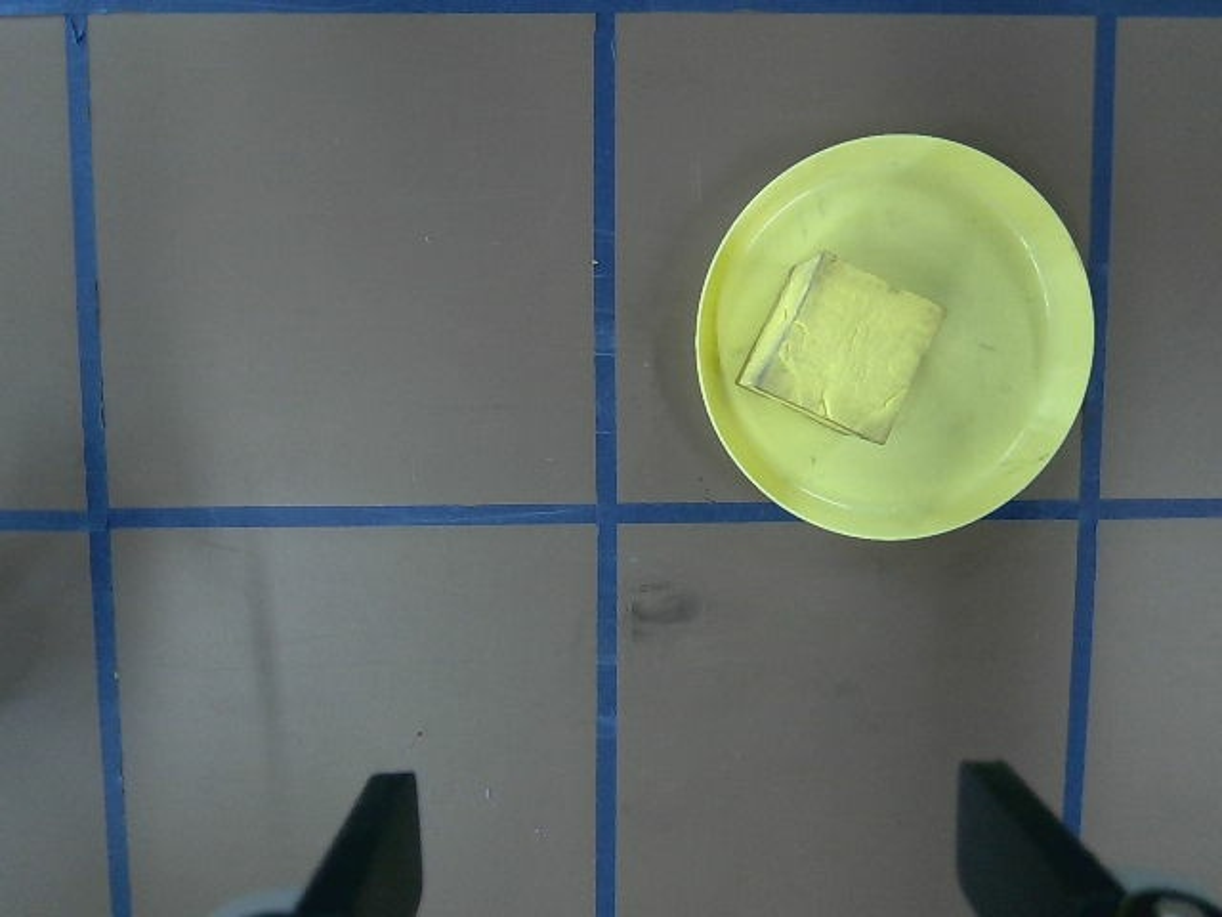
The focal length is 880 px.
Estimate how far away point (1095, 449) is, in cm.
43.2
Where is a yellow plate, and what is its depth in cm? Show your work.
Position in the image: (923, 211)
Edge pixels: (895, 136), (895, 537)
Size in pixels = 537 - 136 = 401 px
Physical size: about 18.4 cm
Depth = focal length * physical size / size in pixels = 880 * 18.4 / 401 = 40.4 cm
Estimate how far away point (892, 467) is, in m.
0.427
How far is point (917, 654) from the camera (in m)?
0.440
